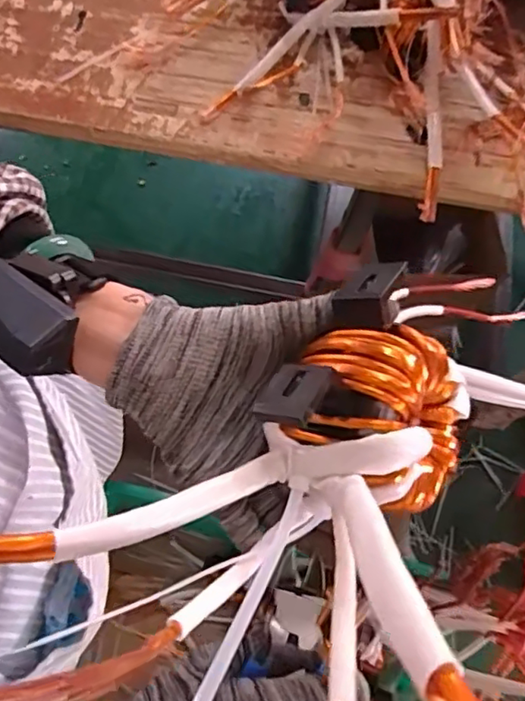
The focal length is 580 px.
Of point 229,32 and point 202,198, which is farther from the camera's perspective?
point 202,198

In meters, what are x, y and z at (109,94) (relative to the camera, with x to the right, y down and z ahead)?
(-0.177, -0.288, 0.662)

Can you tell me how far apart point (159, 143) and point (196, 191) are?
0.927 meters

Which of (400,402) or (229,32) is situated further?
(229,32)

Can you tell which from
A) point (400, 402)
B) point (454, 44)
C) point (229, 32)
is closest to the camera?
point (400, 402)

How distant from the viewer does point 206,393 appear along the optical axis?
281mm

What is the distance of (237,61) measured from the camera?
28.18 inches

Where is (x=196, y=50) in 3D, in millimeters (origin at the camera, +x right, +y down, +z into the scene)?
(-84, -352, 712)

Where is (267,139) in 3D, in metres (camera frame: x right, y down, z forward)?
(-0.001, -0.229, 0.666)

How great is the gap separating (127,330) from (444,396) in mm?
154

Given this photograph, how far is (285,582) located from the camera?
0.841 ft

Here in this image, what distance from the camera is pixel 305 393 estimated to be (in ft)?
0.770

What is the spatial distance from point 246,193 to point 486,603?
1.097 metres

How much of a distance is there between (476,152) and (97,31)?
0.461 meters

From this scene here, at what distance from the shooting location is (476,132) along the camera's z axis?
69.4 cm

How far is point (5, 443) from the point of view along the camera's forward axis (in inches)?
10.78

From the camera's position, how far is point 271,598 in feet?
0.840

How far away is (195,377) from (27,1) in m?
0.671

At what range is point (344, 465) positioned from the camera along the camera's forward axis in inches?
9.49

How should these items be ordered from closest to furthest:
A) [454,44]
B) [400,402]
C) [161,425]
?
[400,402] < [161,425] < [454,44]

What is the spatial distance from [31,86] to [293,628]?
64.7 centimetres

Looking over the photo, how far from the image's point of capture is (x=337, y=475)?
0.241m

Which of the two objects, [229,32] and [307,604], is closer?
[307,604]
